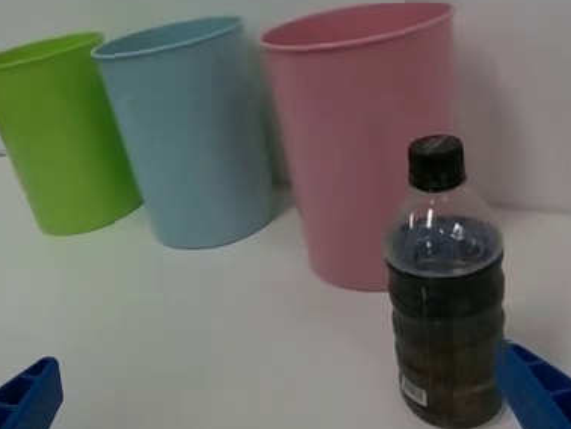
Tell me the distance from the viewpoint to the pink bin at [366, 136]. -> Approx. 46.3 cm
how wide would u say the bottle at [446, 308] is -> Approx. 6.5 cm
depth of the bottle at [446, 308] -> Approx. 33.3 cm
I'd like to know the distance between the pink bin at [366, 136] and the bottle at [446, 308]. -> Approx. 17.3 cm
